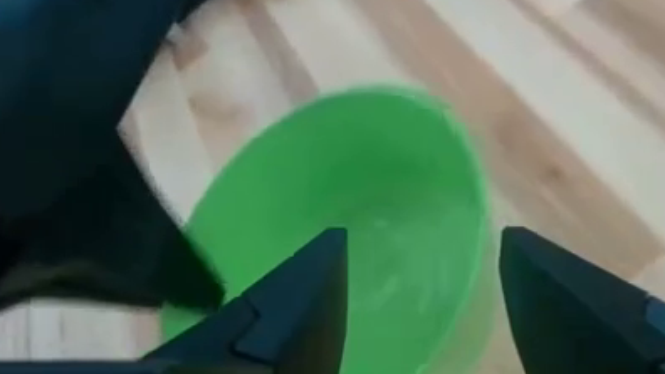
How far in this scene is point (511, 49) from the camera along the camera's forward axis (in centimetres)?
30.0

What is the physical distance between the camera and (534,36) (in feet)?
0.97

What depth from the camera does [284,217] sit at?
0.679ft

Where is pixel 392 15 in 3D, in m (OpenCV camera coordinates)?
(0.040, -0.114, 0.356)

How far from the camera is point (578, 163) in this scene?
0.25m

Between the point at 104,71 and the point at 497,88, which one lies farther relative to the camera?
the point at 497,88

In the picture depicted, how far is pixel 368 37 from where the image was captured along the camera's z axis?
0.36 metres

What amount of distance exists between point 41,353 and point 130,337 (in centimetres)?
7.2

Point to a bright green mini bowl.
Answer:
(378,227)

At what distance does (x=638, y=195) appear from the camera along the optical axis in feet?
0.77

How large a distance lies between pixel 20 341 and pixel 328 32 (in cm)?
28.7

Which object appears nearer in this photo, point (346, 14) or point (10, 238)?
point (10, 238)

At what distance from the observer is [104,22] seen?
0.12 m

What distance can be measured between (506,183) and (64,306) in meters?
0.29

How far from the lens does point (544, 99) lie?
276 millimetres

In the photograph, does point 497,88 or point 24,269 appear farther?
point 497,88

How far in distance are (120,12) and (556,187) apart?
20.6 cm

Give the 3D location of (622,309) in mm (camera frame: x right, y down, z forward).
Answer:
(38, 16, 69)
